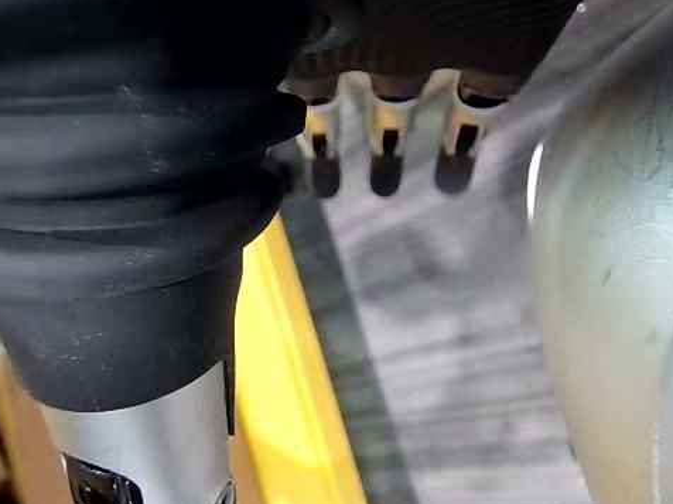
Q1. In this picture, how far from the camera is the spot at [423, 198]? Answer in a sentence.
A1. From where the picture was taken, the spot at [423, 198] is about 643 millimetres away.

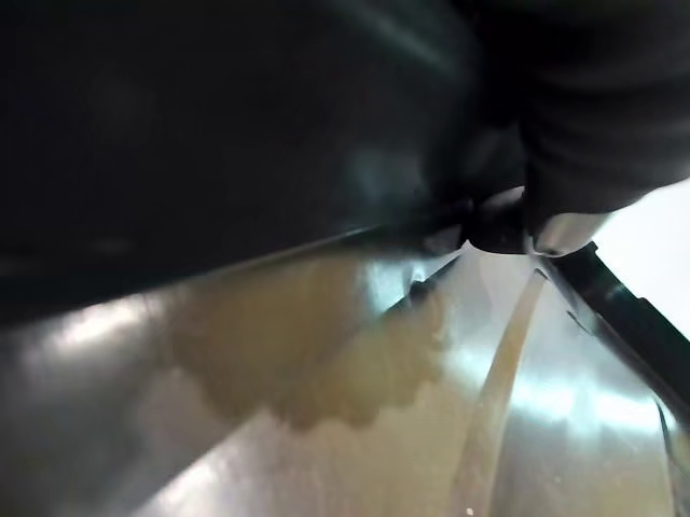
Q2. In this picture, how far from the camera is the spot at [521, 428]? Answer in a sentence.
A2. From where the picture was taken, the spot at [521, 428] is about 111 millimetres away.

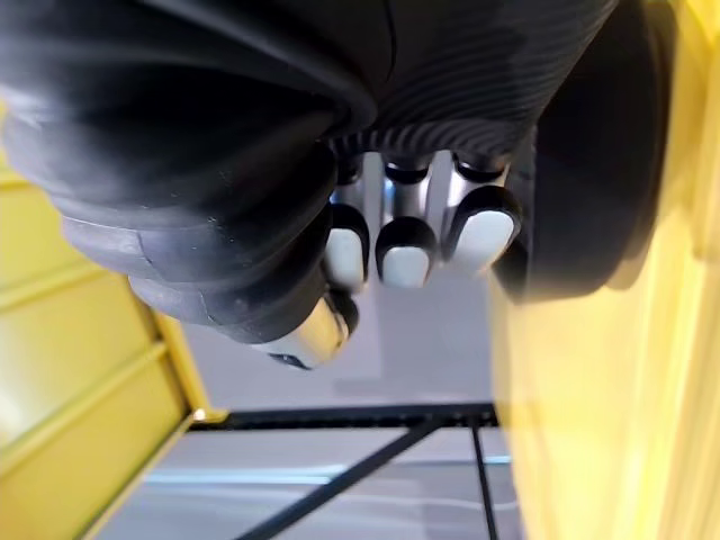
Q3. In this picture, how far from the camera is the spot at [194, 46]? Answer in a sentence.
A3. From where the picture was taken, the spot at [194, 46] is about 38 millimetres away.

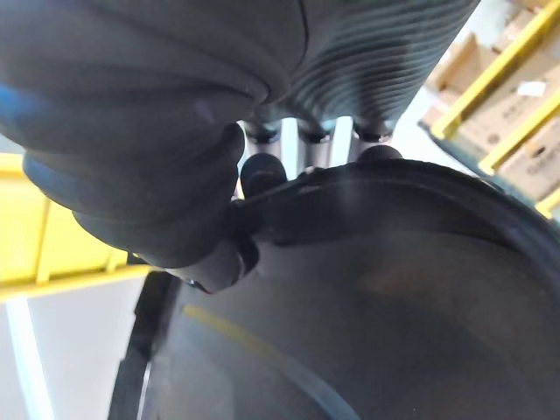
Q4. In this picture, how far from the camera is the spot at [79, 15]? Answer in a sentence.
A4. From where the picture was taken, the spot at [79, 15] is about 31 millimetres away.

